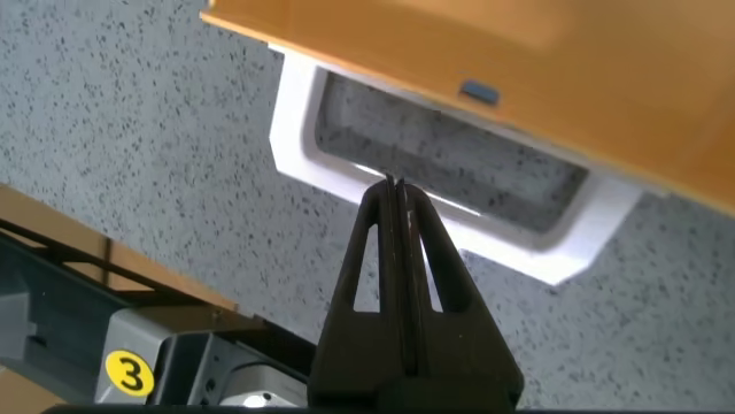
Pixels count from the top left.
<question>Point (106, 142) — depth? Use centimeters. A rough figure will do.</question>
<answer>23 cm</answer>
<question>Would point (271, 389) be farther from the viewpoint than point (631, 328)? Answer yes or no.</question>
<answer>yes</answer>
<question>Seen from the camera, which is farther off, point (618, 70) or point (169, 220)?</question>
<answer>point (169, 220)</answer>
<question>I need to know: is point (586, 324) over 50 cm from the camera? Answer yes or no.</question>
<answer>no</answer>
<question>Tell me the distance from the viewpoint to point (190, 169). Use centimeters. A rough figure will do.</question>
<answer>22 cm</answer>
